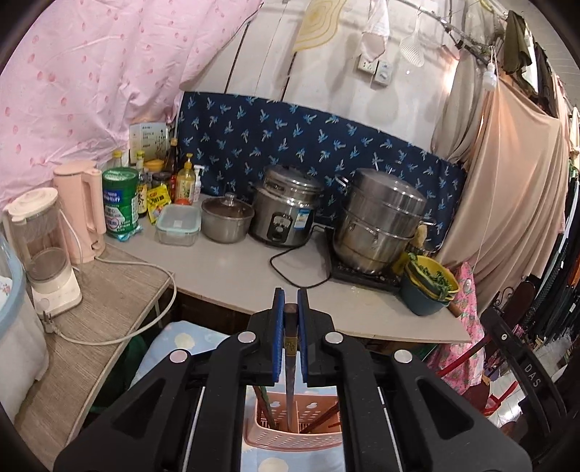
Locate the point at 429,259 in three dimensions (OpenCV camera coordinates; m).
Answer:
(0.562, 0.097, 0.774)

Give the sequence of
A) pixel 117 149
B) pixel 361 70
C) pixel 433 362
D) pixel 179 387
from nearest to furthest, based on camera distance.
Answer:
pixel 179 387 → pixel 117 149 → pixel 433 362 → pixel 361 70

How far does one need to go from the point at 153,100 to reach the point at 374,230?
96.0 centimetres

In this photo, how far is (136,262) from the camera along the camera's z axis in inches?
18.76

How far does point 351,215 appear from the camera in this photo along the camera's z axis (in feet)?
2.290

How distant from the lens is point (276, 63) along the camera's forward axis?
83.0 centimetres

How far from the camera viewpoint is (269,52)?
2.629ft

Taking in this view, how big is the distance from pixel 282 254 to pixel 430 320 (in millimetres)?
601

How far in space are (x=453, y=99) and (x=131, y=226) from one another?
1511 mm

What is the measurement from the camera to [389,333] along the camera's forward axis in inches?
22.16

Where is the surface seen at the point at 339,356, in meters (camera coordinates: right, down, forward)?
(0.017, 0.043, 0.070)

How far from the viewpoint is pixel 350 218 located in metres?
0.701

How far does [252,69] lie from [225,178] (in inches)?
22.46

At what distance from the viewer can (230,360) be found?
0.065m

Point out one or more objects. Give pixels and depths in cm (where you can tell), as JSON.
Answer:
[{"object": "stacked steel steamer pot", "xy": [380, 222], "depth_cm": 64.2}, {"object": "small lidded saucepan", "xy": [226, 219], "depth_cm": 69.6}, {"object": "white blender", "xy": [46, 249]}, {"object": "pink utensil basket", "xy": [293, 425]}, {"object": "pink kettle", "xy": [82, 214]}, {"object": "clear food box", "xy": [177, 224]}]

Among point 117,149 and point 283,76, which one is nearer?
point 117,149

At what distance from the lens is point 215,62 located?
32.28 inches

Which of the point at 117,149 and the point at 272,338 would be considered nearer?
the point at 272,338
